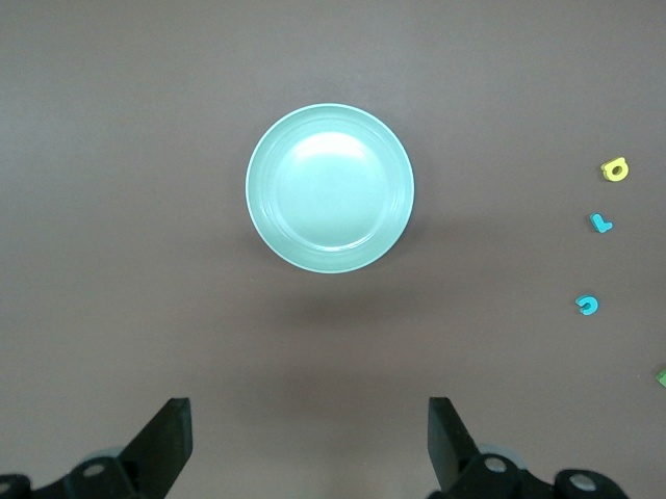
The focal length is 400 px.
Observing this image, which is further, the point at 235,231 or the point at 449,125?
the point at 235,231

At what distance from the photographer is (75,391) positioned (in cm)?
57.9

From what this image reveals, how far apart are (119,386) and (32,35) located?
46.0 cm

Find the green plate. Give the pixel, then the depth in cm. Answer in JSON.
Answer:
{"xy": [329, 189], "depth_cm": 49.0}

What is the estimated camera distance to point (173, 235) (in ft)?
1.701

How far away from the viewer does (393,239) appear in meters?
0.482

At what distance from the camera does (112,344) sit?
55.9cm

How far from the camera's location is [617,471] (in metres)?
0.573

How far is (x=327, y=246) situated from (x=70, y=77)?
369 mm

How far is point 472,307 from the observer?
52.4cm

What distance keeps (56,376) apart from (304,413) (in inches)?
14.19

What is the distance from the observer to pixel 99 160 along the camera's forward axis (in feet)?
1.641

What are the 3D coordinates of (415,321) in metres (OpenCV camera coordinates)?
(0.105, 0.089, 0.531)

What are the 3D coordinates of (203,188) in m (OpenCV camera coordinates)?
(-0.166, -0.082, 0.503)

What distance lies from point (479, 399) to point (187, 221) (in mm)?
459

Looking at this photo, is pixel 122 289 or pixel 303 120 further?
pixel 122 289

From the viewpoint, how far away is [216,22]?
457 mm
